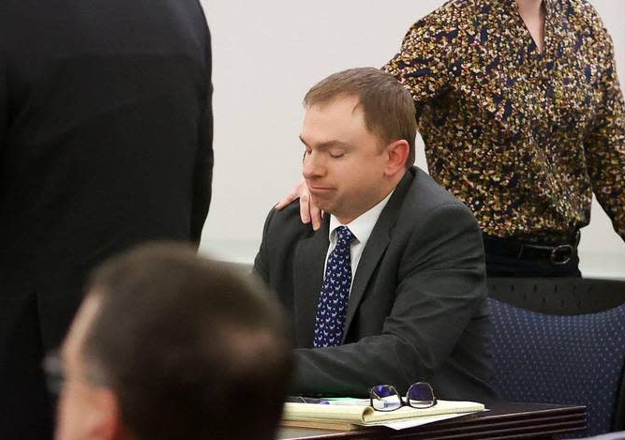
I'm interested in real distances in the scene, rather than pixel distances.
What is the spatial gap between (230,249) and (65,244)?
6.72m

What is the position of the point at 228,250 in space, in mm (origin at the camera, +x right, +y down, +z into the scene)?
(-279, 102, 10539)

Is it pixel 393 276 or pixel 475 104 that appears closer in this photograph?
pixel 393 276

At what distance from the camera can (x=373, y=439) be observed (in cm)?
413

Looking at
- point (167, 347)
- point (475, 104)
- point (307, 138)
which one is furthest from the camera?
point (475, 104)

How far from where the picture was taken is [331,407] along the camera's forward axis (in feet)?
14.1

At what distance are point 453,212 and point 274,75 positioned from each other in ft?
16.2

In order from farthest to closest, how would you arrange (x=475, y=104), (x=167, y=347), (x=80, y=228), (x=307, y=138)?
(x=475, y=104) > (x=307, y=138) > (x=80, y=228) > (x=167, y=347)

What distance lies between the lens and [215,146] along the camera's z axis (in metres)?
10.2

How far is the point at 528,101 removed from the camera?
6580 millimetres

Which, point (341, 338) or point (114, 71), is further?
point (341, 338)

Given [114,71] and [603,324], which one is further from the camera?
[603,324]

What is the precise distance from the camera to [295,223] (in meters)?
5.52

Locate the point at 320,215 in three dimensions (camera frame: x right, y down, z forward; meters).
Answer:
(0.01, -0.01, 5.43)

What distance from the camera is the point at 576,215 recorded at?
6.75m

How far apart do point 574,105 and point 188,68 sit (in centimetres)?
276

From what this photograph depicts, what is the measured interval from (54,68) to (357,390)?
1.08 m

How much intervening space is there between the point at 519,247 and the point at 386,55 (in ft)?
10.5

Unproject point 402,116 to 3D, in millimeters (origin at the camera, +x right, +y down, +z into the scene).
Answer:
(148, -170, 5230)

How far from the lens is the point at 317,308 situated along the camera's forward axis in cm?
524

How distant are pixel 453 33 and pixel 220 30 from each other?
11.9 feet

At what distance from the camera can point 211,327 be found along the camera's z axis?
163 cm

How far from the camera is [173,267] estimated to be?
1.68 metres
